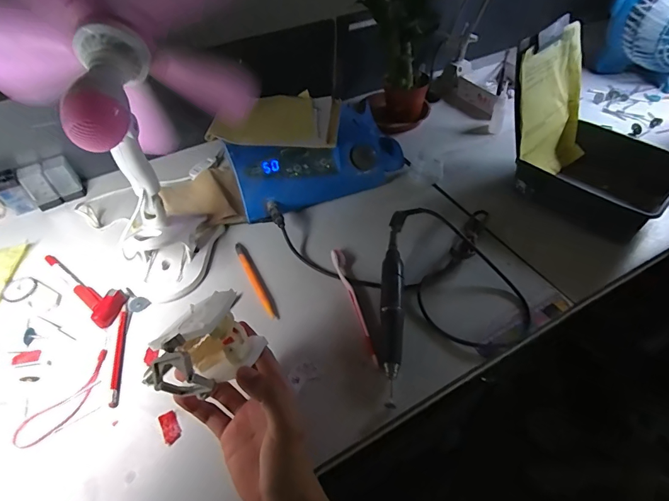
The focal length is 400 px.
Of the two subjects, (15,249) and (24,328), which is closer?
(24,328)

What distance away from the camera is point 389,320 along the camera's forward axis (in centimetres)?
43.3

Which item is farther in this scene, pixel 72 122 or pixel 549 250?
pixel 549 250

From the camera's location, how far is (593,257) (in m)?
0.50

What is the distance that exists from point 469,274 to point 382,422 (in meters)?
0.21

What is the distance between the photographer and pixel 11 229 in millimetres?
568

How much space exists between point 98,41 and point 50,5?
0.493 ft

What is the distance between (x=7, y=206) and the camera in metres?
0.56

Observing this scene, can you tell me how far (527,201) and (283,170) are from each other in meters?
0.35

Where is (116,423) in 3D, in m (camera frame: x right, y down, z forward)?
(-0.211, 0.168, 0.385)

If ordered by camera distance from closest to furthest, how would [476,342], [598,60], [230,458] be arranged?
[230,458], [476,342], [598,60]

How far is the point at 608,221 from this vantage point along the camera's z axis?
0.51 m

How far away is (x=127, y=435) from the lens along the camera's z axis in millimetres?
379

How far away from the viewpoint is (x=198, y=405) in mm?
349

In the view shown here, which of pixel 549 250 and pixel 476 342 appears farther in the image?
pixel 549 250

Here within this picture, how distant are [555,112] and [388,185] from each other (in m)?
0.26

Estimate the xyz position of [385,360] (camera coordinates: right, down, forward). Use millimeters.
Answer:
(53, 113, 407)

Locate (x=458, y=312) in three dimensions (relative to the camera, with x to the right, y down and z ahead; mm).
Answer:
(143, 72, 460)

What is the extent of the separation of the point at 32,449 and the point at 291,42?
2.119 ft

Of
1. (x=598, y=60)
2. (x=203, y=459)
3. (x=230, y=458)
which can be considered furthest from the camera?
(x=598, y=60)

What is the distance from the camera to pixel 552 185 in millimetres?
545

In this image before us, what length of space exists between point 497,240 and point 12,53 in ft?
2.00

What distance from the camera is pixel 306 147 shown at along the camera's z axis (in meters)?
0.56
